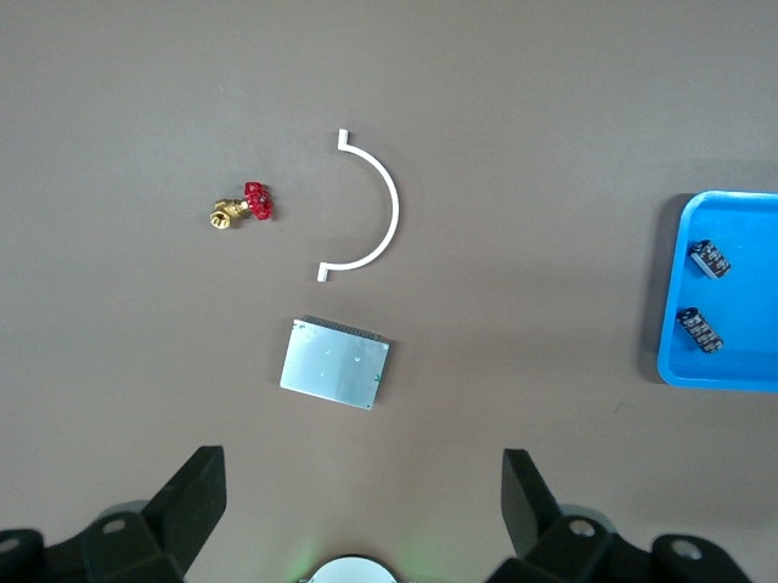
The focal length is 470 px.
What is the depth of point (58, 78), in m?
0.61
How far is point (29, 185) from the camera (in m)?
0.64
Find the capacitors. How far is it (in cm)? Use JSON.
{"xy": [703, 330], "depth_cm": 62.5}
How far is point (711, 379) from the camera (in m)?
0.64
